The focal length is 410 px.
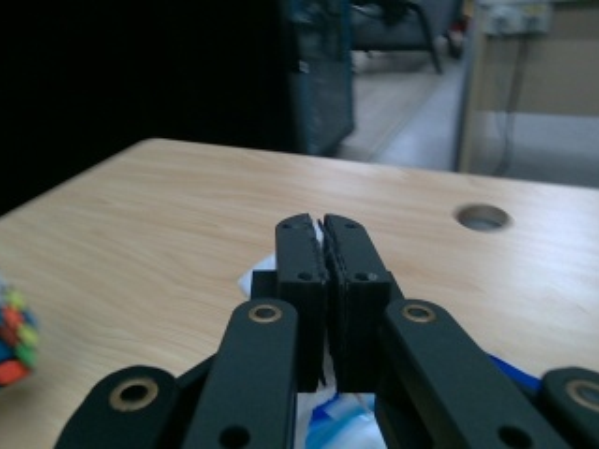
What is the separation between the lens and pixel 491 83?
4.598 feet

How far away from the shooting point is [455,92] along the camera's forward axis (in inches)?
99.36

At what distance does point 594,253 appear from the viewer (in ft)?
1.123

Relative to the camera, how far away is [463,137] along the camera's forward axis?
1.540 meters

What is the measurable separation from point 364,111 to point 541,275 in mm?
2239

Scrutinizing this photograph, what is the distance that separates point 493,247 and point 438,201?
8.8 cm

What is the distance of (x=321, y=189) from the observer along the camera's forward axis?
0.485 meters

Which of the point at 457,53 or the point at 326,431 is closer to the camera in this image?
the point at 326,431

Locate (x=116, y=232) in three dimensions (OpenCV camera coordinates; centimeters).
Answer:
(-20.8, 1.0, 45.4)

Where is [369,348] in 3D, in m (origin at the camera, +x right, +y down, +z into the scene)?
(0.013, 0.023, 0.077)

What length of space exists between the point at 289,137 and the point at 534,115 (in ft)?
2.758

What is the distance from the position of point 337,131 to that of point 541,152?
840 millimetres

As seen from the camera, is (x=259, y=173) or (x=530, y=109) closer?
(x=259, y=173)

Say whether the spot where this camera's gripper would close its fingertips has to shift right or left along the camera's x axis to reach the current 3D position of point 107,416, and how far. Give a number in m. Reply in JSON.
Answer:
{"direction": "left", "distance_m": 0.028}

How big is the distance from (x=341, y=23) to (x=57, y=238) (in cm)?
159.6

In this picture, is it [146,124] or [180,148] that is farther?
[146,124]

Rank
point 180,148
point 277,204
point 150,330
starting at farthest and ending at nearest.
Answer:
point 180,148
point 277,204
point 150,330

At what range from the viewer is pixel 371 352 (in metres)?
0.077

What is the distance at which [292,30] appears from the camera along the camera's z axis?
1.369 metres

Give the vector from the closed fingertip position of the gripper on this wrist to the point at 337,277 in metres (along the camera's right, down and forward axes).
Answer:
(0.003, 0.004, -0.032)

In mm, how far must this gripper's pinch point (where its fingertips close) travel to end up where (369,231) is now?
299

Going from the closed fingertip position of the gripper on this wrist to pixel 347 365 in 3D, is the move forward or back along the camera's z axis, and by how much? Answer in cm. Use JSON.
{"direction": "back", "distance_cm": 3.5}

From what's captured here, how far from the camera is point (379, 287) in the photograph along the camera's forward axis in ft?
0.247

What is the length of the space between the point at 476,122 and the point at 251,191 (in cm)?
128.2

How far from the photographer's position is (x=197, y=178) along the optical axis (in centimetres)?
54.6

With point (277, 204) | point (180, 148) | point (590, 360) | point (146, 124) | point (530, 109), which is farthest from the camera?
point (530, 109)

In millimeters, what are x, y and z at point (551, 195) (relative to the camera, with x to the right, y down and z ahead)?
(254, -29, 419)
